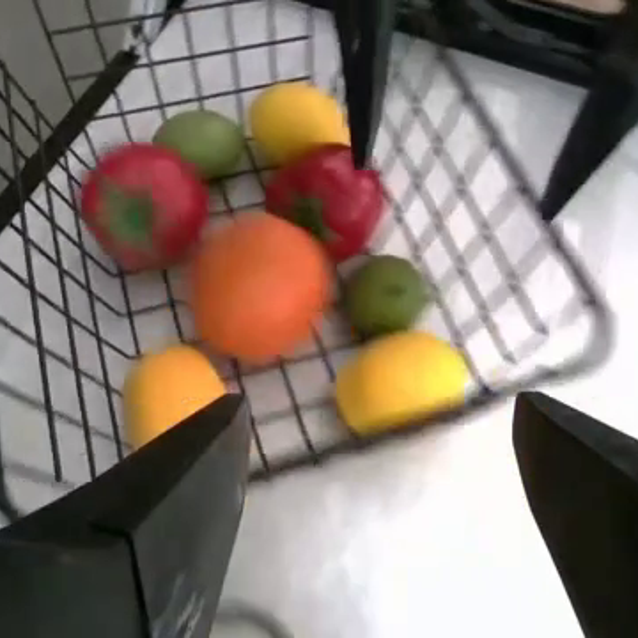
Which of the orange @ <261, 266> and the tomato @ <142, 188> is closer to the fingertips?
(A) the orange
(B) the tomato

(A)

